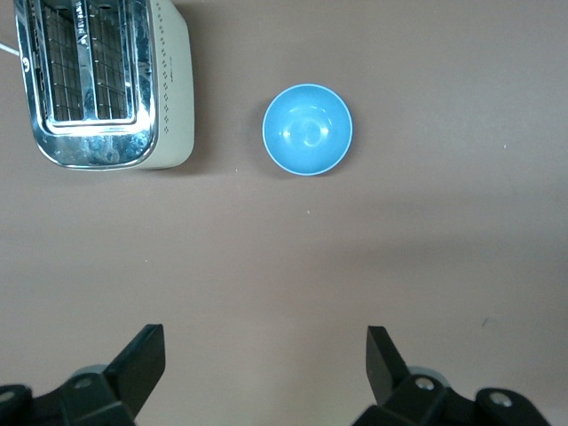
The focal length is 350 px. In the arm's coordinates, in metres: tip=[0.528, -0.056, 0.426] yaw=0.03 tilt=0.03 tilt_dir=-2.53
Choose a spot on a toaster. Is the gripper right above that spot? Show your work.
Toaster: pixel (107, 71)
Spot straight below the gripper: (287, 227)
Offset right in the picture ≈ -0.214 m
Offset up in the picture ≈ 0.220 m
Picture right, in the arm's axes = (cos(yaw), sin(yaw)) = (cos(0.03), sin(0.03)) = (1.000, 0.030)
Picture up, in the arm's axes = (-sin(yaw), cos(yaw)) = (-0.030, 1.000)
Move = offset right × picture right + offset up × picture up = -0.214 × (1.000, 0.030) + 0.220 × (-0.030, 1.000) = (-0.221, 0.214) m
Target = tip + move = (0.528, -0.056) + (-0.221, 0.214) = (0.307, 0.158) m
Distance to move = √((-0.221)² + 0.214²) = 0.308 m
Lined up (within 0.02 m)? 0.308 ≥ 0.02, so no
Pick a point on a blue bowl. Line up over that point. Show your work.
Blue bowl: pixel (308, 124)
Spot straight below the gripper: (287, 227)
Offset right in the picture ≈ 0.038 m
Offset up in the picture ≈ 0.168 m
Picture right, in the arm's axes = (cos(yaw), sin(yaw)) = (cos(0.03), sin(0.03)) = (1.000, 0.030)
Picture up, in the arm's axes = (-sin(yaw), cos(yaw)) = (-0.030, 1.000)
Move = offset right × picture right + offset up × picture up = 0.038 × (1.000, 0.030) + 0.168 × (-0.030, 1.000) = (0.033, 0.169) m
Target = tip + move = (0.528, -0.056) + (0.033, 0.169) = (0.561, 0.113) m
Distance to move = √(0.033² + 0.169²) = 0.172 m
Lined up before the move (within 0.02 m)? 0.172 ≥ 0.02, so no
